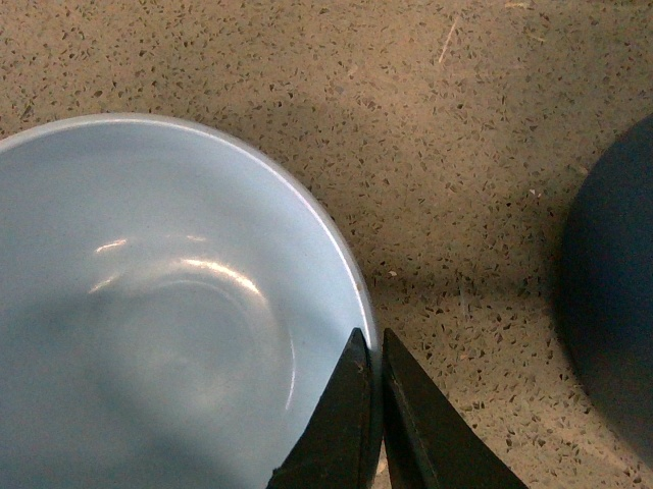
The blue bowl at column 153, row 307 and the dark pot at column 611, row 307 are 14.2 centimeters apart.
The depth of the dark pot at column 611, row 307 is 11.7 centimeters.
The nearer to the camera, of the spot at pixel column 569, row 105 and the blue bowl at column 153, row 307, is the blue bowl at column 153, row 307.
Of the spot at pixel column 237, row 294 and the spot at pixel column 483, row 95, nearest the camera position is the spot at pixel column 237, row 294.
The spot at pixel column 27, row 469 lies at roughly 11.6 centimeters from the camera.
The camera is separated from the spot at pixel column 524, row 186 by 15.5 centimeters.
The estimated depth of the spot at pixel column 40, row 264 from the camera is 12.2 centimeters.
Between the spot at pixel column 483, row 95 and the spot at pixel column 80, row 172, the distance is 14.4 centimeters.
